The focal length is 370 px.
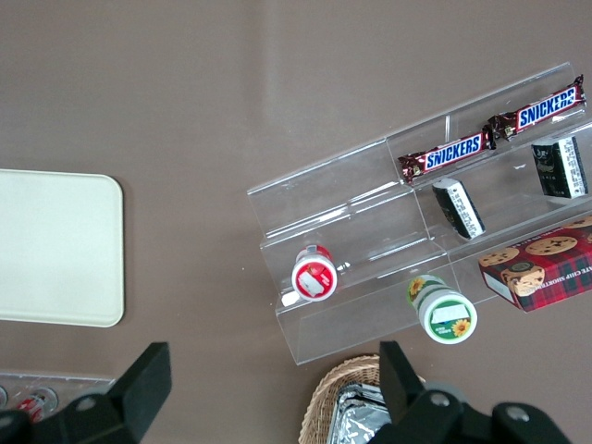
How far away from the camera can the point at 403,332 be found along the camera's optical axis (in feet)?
1.984

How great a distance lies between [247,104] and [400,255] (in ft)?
1.102

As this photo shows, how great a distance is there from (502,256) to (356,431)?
0.335 meters

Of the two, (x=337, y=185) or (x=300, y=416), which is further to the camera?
(x=300, y=416)

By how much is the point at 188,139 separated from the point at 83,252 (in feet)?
0.851

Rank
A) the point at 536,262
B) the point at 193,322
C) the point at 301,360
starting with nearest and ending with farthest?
the point at 536,262
the point at 301,360
the point at 193,322

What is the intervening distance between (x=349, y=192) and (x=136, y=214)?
0.344 m

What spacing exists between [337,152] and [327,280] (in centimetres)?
23.8

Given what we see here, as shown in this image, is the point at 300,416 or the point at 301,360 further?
the point at 300,416

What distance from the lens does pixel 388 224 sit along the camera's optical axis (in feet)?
1.903

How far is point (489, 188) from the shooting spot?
0.565 meters

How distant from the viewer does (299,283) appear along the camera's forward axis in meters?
0.406

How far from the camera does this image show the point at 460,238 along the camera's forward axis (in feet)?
1.691

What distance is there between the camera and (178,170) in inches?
22.96

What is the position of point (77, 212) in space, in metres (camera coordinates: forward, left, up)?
(0.604, 0.367, 0.011)

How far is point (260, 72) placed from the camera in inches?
21.87

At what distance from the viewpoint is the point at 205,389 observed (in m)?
0.635

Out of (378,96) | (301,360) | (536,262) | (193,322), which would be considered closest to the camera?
(536,262)

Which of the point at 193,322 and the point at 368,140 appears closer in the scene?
the point at 368,140

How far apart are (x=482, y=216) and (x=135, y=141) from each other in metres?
0.551

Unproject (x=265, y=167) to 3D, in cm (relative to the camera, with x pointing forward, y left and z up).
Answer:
(57.6, 5.7, 8.1)

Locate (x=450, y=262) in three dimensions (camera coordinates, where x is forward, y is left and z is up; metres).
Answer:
(0.468, -0.189, -0.055)

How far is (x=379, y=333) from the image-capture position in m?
0.517
